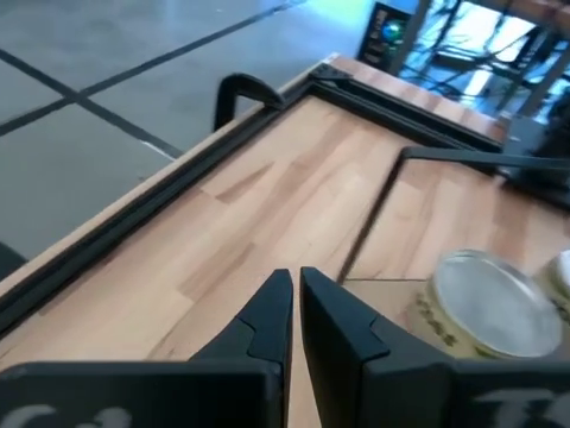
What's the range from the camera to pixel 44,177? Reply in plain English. Pixel 44,177 is at a depth of 1.53 m.
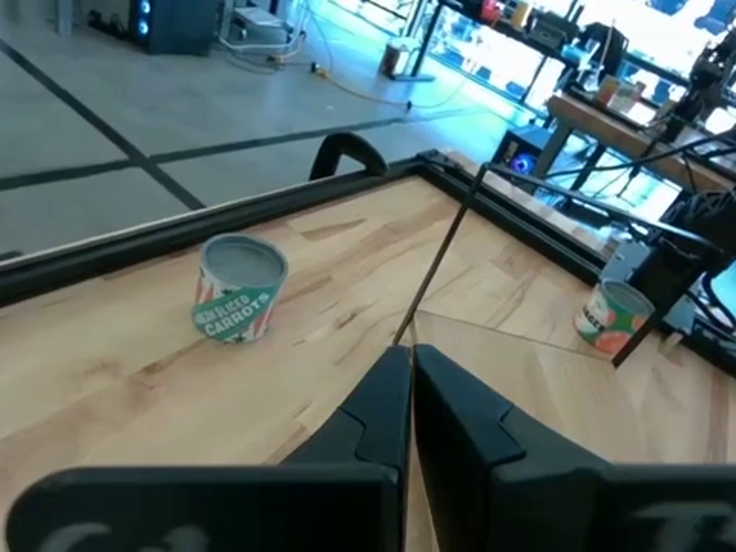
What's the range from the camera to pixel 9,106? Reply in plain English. Pixel 9,106 is at a depth of 2.15 m.
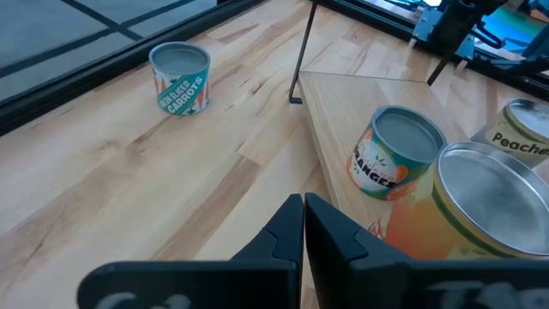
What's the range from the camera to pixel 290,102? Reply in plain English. Pixel 290,102 is at a depth of 0.38 m.
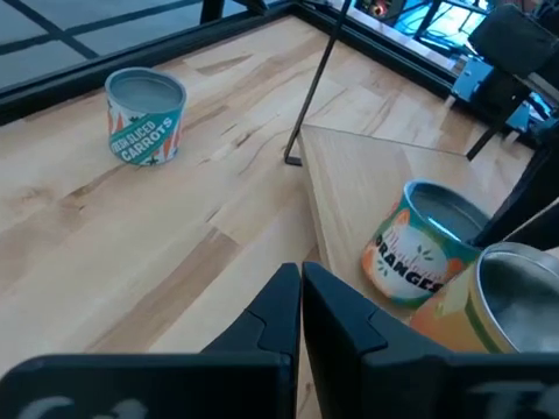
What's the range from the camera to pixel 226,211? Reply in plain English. Pixel 226,211 is at a depth of 0.33 m.
